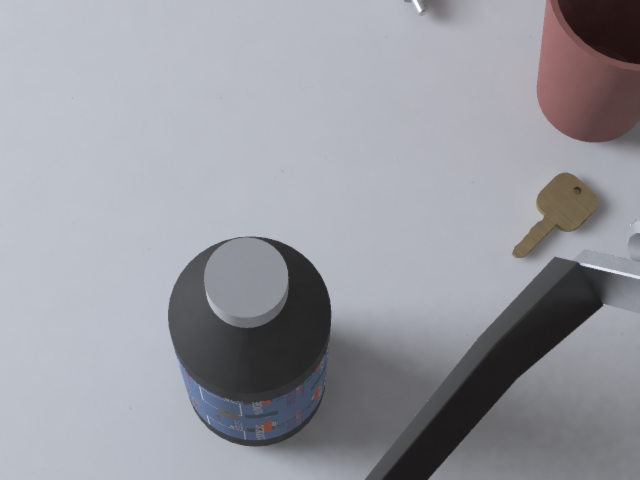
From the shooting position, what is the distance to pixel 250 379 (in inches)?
20.87

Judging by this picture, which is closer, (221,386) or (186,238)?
(221,386)

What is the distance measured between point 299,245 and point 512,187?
106 mm

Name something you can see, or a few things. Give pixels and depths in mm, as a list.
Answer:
- bottle (252, 339): 518 mm

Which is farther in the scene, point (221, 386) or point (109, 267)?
point (109, 267)

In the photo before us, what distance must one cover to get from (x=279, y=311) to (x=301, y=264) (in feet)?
0.122

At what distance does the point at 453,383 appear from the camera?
0.376 metres

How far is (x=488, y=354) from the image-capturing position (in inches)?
14.94

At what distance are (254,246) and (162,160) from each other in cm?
18.3

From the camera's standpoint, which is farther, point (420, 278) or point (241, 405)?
point (420, 278)

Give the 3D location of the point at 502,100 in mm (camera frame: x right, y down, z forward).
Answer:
(89, -68, 691)

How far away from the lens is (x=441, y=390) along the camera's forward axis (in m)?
0.377

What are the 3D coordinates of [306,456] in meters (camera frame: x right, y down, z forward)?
(-0.006, 0.097, 0.631)

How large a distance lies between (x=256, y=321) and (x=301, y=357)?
0.037 meters

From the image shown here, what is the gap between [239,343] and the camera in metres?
0.519

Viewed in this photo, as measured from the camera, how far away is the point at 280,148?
0.680 m

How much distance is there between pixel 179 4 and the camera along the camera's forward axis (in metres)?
0.705

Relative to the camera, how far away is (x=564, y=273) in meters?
0.389
